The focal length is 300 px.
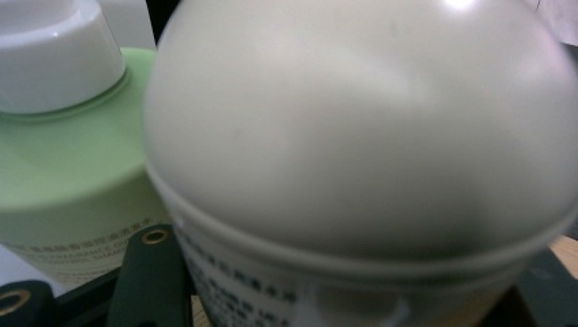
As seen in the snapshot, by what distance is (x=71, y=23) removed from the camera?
0.074 meters

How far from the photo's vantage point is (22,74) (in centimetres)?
7.2

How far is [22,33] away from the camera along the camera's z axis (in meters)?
0.068

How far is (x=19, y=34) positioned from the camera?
0.224ft

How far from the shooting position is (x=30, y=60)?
71 mm

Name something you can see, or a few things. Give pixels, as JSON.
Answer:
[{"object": "cream bottle", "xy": [361, 136]}, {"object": "green pump bottle", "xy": [70, 169]}]

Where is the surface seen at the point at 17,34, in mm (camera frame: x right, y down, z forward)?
(-62, -30, 68)

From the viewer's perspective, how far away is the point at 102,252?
0.255 ft

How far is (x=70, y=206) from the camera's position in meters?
0.074

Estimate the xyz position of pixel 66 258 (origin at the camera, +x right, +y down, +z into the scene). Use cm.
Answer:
(-6.4, 2.7, 8.5)

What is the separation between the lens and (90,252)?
0.085 metres
